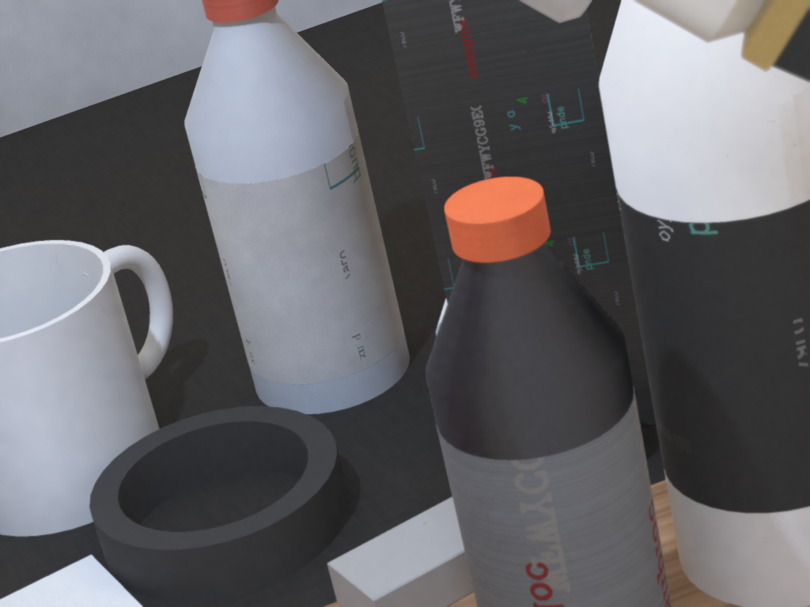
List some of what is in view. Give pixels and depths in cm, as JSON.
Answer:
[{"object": "mug", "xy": [70, 376], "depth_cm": 85.6}]

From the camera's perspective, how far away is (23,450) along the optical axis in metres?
0.862

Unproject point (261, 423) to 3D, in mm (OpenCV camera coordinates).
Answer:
(-58, 48, 878)

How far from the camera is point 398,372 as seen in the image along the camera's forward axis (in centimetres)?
93.3

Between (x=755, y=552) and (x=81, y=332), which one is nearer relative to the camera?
(x=755, y=552)

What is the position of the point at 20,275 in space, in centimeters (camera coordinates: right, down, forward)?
(-16.2, -1.2, 91.9)

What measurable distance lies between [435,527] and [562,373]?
0.161m

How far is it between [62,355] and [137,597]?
0.099 meters

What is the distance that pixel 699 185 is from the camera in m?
0.671

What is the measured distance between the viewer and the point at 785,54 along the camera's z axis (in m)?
0.401

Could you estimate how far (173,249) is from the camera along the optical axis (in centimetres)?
109.3

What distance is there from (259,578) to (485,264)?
0.713 feet

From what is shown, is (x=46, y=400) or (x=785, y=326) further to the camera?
(x=46, y=400)

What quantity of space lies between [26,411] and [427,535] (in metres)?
0.173

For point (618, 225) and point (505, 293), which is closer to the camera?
point (505, 293)

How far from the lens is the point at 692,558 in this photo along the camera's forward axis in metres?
0.759

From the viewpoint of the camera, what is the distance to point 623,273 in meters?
0.830

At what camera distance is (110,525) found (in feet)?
2.729
